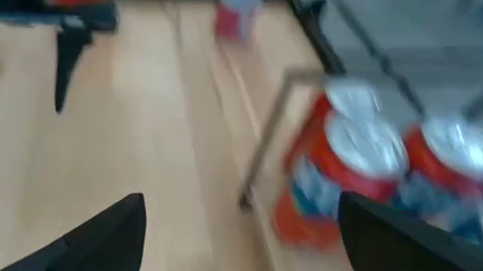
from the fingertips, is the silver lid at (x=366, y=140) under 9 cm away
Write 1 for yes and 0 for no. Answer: 0
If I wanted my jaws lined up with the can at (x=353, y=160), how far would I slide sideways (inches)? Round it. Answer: right: 3
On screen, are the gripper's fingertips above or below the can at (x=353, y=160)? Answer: below
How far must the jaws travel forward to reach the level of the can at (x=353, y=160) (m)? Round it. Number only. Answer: 0.10
